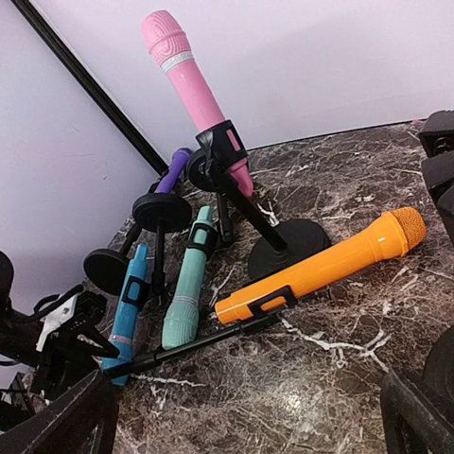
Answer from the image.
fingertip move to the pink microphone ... Left 8.8 cm, up 14.0 cm and forward 28.5 cm
